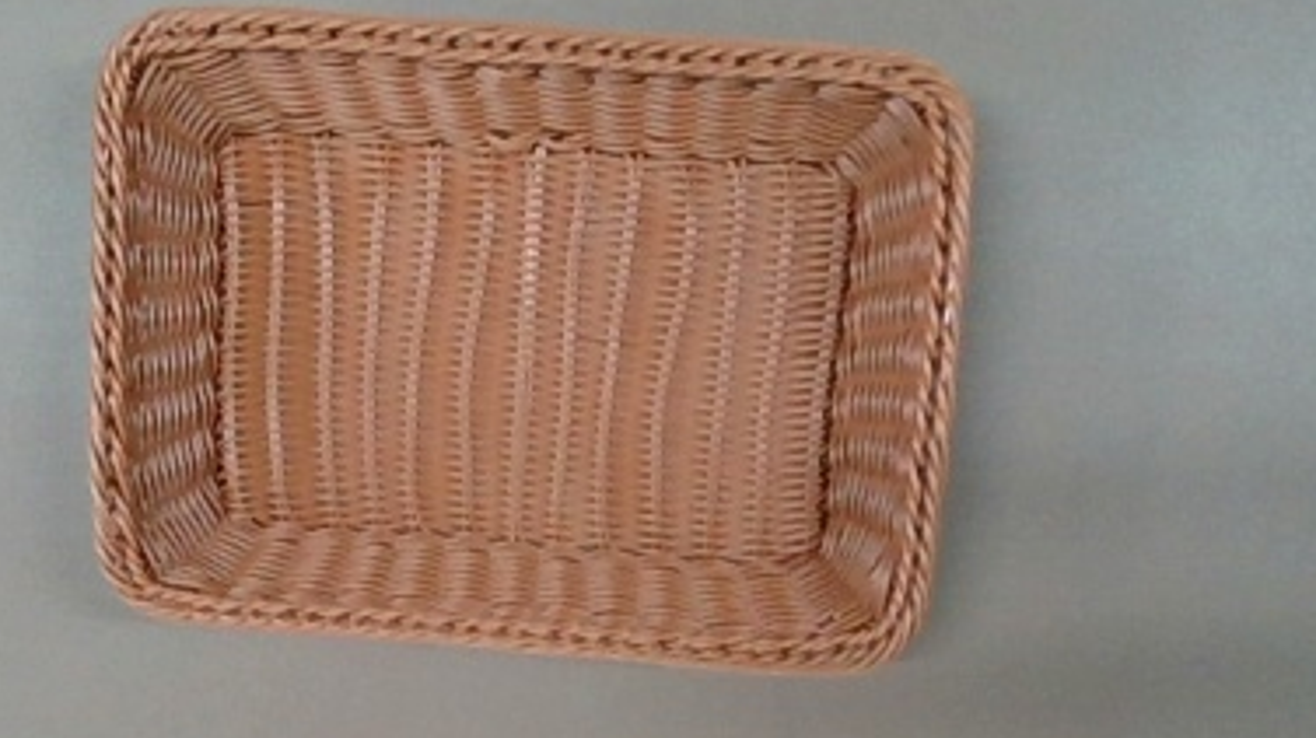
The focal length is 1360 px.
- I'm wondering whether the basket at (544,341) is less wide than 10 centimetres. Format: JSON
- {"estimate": false}
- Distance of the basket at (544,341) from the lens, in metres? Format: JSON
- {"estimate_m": 0.595}
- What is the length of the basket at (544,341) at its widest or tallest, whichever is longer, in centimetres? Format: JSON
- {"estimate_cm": 34.5}
